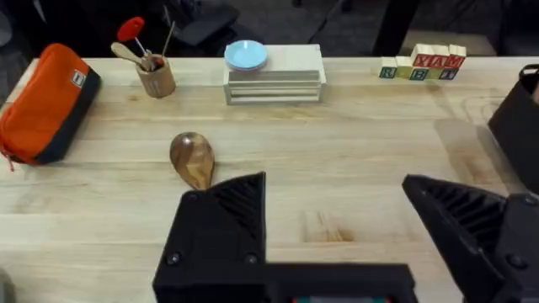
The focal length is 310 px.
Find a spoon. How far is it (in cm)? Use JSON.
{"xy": [191, 154], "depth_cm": 49.3}
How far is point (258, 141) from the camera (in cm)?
53.6
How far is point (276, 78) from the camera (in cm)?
57.1
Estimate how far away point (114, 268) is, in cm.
41.7
